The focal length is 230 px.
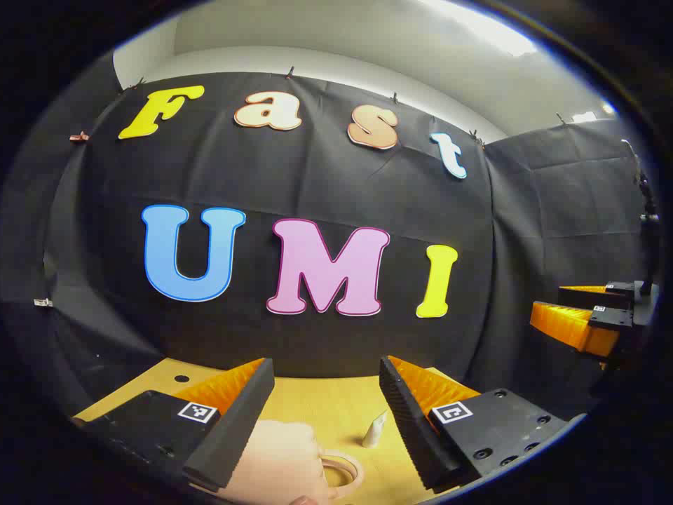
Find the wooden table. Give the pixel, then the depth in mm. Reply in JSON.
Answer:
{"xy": [314, 403], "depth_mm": 533}

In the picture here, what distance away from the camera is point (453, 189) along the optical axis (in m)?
0.805

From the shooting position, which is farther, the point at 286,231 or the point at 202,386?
the point at 286,231

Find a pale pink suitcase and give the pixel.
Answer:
(282, 460)

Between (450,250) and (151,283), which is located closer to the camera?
(151,283)

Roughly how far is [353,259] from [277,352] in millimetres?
419

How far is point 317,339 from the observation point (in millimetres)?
661

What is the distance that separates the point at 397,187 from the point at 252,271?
571 millimetres

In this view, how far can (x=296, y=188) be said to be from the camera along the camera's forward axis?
633 millimetres

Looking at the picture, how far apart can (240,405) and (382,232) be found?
664mm

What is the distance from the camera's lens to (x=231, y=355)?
2.026 feet

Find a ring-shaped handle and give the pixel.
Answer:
[343, 473]

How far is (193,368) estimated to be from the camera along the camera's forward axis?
1.983ft

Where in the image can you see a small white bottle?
[374,429]

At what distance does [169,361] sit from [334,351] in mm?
667

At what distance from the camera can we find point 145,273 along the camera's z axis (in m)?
0.519

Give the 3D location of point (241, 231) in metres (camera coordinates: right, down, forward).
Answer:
(-0.271, -0.068, 0.597)

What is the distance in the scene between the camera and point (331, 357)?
2.217ft

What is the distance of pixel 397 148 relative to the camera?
0.759m

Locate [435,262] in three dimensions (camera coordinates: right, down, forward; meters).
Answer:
(0.358, 0.040, 0.752)

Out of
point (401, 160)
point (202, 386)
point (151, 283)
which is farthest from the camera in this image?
point (401, 160)
